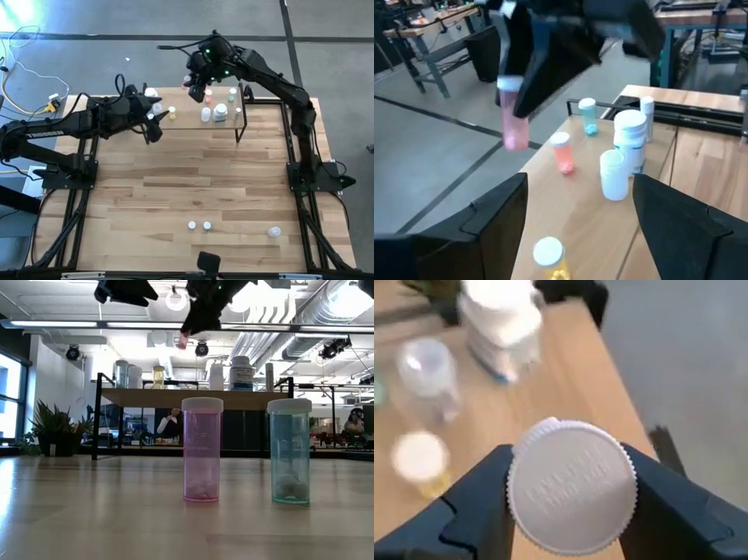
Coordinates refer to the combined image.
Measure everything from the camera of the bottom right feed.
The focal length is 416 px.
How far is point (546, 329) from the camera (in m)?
0.333
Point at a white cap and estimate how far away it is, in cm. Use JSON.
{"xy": [573, 483], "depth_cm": 8.3}
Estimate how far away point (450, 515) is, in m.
0.067
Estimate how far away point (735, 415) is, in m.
1.422
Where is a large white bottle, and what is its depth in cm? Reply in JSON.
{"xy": [500, 311], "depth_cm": 24.1}
